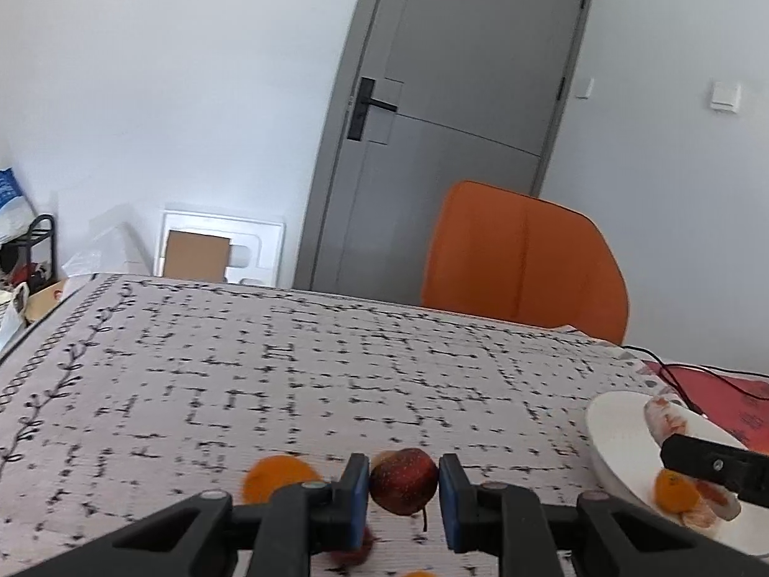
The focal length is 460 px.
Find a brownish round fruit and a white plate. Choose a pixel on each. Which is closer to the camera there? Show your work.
Brownish round fruit: at (405, 479), depth: about 13.2 cm
White plate: at (626, 451), depth: about 34.9 cm
Compare the depths: 13.2 < 34.9
Answer: brownish round fruit
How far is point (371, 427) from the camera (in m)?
0.311
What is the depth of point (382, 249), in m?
1.744
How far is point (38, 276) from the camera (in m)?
1.311
